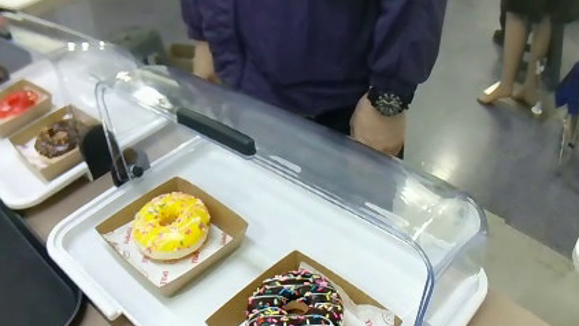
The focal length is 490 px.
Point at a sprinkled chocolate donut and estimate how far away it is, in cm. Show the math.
Location: (296, 308)
Opposite edges: (248, 313), (342, 313)
Apparent size = 342 - 248 = 94 px
Real size ~ 8.9 cm
Distance = focal length * real size / apparent size = 490 * 8.9 / 94 = 46.4 cm
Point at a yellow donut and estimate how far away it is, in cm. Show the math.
Location: (171, 226)
Opposite edges: (133, 226), (208, 226)
Apparent size = 208 - 133 = 75 px
Real size ~ 9.0 cm
Distance = focal length * real size / apparent size = 490 * 9.0 / 75 = 58.8 cm
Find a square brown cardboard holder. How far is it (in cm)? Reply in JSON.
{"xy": [226, 219], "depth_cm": 58.2}
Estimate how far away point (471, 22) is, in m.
3.16
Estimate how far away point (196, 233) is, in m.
0.56
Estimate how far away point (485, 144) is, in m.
2.14
